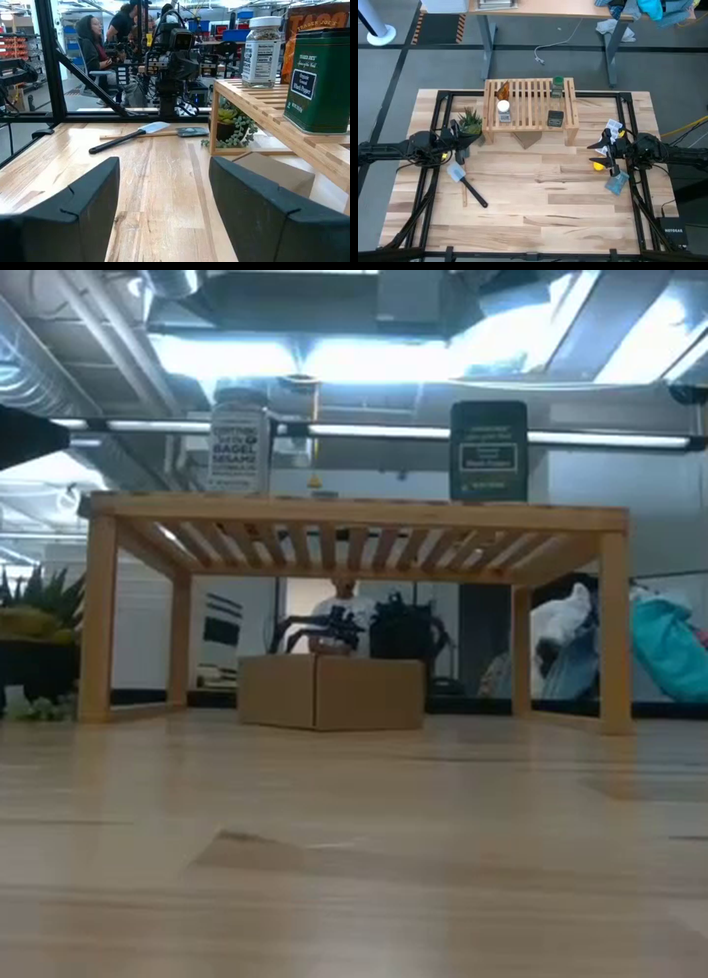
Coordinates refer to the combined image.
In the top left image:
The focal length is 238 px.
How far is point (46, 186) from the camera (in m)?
0.436
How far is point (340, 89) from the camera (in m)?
0.180
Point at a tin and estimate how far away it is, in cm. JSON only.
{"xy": [323, 77], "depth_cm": 18.0}
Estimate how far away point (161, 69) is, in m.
0.566
